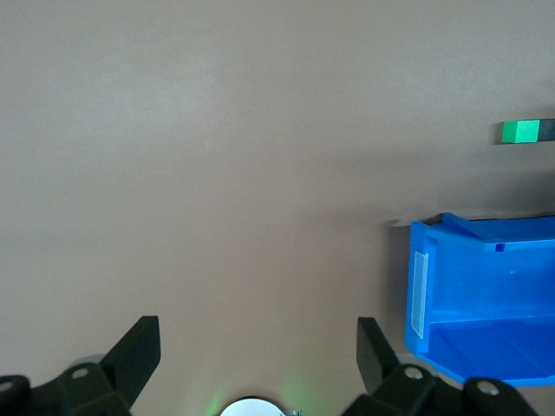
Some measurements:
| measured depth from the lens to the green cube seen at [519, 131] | 53.6 centimeters |
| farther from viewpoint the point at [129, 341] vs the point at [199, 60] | the point at [199, 60] |
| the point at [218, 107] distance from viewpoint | 55.0 centimeters |
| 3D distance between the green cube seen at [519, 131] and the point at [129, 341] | 63.0 centimeters |
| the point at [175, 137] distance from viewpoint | 56.2 centimeters |
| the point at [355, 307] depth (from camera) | 64.0 centimeters |
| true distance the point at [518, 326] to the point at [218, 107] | 68.1 centimeters |
